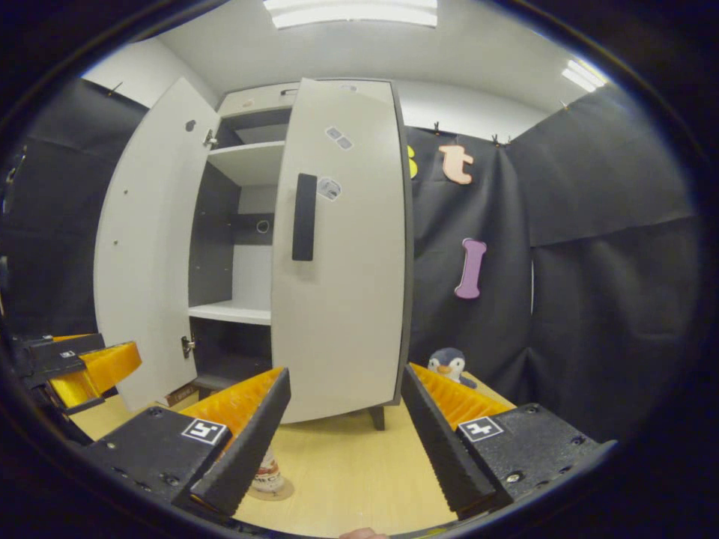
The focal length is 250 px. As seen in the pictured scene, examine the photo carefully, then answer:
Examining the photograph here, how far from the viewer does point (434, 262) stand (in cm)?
104.9

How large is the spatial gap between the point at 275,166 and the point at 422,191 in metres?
0.736

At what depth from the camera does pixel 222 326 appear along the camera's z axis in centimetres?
63.0

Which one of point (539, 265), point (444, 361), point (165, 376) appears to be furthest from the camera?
point (539, 265)

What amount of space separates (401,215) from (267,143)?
0.363 meters

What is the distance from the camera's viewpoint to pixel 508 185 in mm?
1043

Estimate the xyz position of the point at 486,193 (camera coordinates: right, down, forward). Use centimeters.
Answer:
(66.3, -44.4, 106.1)

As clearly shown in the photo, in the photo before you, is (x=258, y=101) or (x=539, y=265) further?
(x=539, y=265)

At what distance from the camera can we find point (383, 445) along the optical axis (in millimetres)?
452

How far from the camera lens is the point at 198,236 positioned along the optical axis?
1.624 ft

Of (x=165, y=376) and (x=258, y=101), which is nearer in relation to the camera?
(x=165, y=376)

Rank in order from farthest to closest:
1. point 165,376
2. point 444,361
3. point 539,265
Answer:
point 539,265
point 444,361
point 165,376

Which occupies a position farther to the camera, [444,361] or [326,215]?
[444,361]

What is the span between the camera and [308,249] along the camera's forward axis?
0.390 meters

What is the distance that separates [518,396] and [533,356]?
0.288 metres

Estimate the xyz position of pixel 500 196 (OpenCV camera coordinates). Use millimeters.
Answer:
(757, -439, 1062)

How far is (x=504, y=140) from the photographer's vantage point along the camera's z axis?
1.076m

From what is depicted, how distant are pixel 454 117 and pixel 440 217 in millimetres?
826

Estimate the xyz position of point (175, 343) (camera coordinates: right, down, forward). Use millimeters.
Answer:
(-406, 186, 394)

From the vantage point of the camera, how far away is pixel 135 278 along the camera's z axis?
0.282 metres

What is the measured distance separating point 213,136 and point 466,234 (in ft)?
3.581

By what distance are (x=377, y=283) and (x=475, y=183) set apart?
1.004m

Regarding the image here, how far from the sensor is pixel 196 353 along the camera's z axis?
47.5 centimetres
